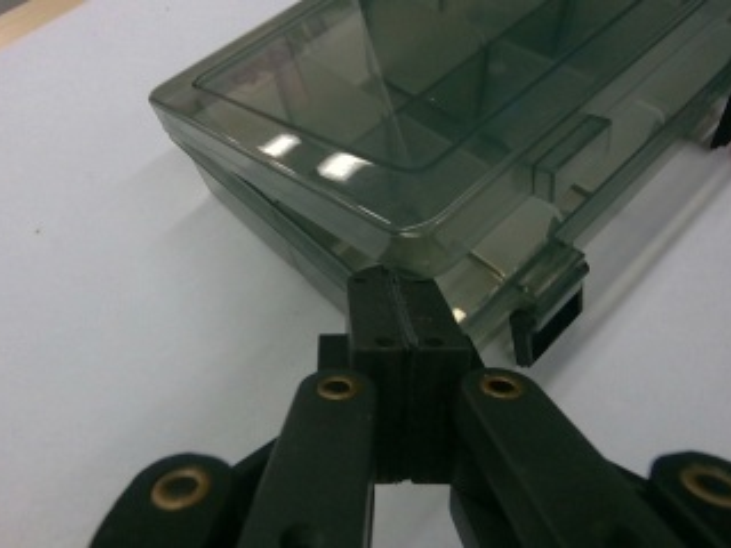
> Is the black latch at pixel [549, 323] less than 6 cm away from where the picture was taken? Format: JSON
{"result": false}
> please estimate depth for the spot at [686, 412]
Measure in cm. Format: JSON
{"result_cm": 14.1}
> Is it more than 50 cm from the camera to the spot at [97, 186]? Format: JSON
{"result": false}
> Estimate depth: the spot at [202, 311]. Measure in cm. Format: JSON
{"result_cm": 17.3}
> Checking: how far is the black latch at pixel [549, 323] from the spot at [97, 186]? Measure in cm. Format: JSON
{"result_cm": 19.1}
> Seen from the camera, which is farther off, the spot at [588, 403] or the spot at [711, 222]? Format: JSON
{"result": "spot at [711, 222]"}
